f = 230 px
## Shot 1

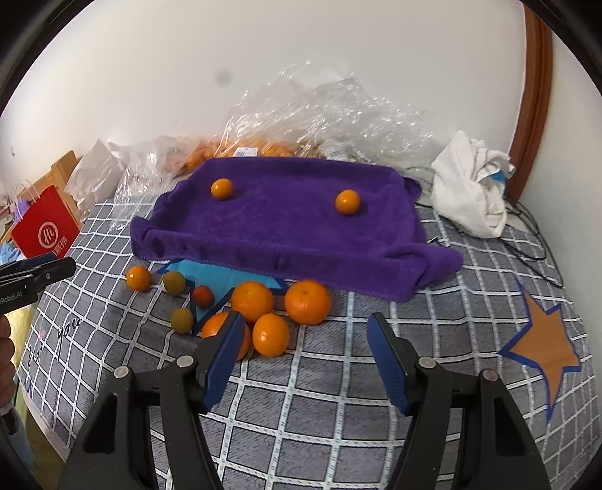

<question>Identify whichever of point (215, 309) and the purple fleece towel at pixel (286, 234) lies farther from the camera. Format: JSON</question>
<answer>{"answer": "purple fleece towel at pixel (286, 234)"}</answer>
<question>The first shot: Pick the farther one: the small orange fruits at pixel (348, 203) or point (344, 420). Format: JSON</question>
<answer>{"answer": "small orange fruits at pixel (348, 203)"}</answer>
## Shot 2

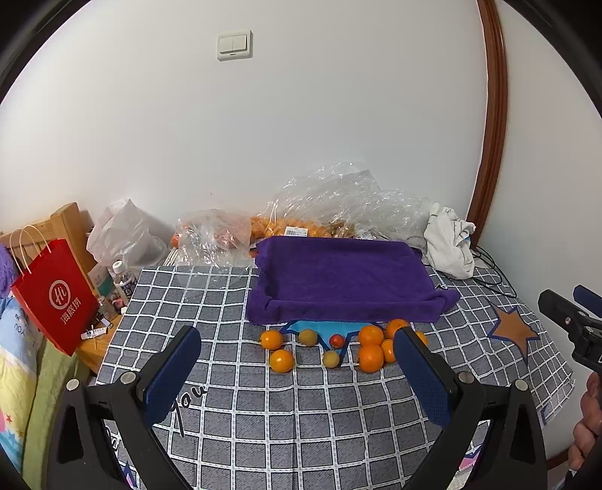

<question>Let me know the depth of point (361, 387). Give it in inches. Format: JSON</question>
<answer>{"answer_in": 11.1}</answer>
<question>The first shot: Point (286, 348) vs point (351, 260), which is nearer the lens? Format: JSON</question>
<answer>{"answer": "point (286, 348)"}</answer>
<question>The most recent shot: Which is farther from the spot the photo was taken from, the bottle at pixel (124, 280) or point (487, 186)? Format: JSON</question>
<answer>{"answer": "point (487, 186)"}</answer>
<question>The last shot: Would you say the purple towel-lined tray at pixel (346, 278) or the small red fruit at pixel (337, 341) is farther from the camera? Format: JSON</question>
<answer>{"answer": "purple towel-lined tray"}</answer>
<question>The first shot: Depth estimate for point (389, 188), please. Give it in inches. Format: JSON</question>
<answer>{"answer_in": 11.9}</answer>
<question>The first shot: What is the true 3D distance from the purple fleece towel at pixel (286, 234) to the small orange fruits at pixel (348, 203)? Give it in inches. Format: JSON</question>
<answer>{"answer_in": 3.5}</answer>
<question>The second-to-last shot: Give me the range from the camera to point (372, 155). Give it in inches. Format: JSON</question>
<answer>{"answer_in": 14.5}</answer>
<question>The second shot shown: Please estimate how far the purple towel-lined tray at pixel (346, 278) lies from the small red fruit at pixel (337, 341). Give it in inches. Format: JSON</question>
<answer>{"answer_in": 6.5}</answer>
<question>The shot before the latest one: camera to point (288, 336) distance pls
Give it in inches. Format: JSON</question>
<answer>{"answer_in": 7.2}</answer>
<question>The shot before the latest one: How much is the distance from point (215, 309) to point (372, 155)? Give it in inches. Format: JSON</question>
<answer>{"answer_in": 13.5}</answer>
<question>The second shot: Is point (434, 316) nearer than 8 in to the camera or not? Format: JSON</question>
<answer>{"answer": false}</answer>
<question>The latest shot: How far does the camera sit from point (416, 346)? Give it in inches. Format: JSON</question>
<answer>{"answer_in": 3.4}</answer>
